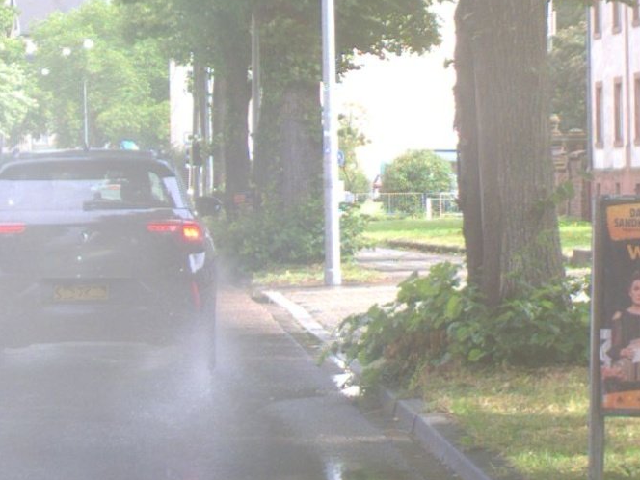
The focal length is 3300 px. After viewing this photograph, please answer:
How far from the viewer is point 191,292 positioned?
71.0 feet

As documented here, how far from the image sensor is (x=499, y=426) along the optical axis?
16.3 metres

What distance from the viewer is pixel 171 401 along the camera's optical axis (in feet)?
71.0

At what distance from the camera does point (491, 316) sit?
19.1 metres

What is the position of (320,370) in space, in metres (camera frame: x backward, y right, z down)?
(-21.71, 0.00, 0.85)

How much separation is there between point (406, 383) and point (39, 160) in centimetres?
350

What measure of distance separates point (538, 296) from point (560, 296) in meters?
0.13

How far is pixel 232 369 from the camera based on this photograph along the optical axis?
70.7 feet

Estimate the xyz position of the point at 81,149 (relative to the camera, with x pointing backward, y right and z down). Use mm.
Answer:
(-21627, -1564, -584)

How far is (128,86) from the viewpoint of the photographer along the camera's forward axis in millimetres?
21542

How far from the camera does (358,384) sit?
830 inches

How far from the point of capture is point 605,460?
14673 mm

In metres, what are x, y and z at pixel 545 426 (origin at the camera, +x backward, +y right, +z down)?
(-16.29, 1.10, 0.91)

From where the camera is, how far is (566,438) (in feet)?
51.5
